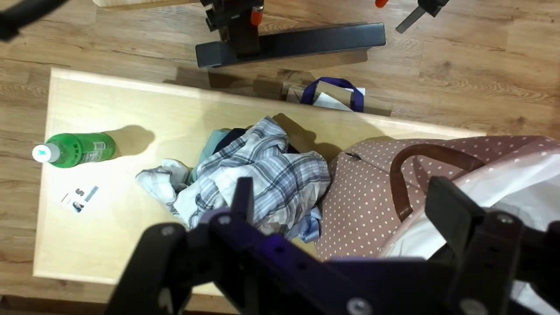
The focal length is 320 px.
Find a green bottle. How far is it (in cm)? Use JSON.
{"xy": [85, 148], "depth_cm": 63.3}
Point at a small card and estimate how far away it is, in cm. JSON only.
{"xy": [80, 199], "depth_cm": 76.9}
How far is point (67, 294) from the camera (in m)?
1.345
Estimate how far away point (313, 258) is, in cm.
8.8
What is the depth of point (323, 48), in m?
1.150
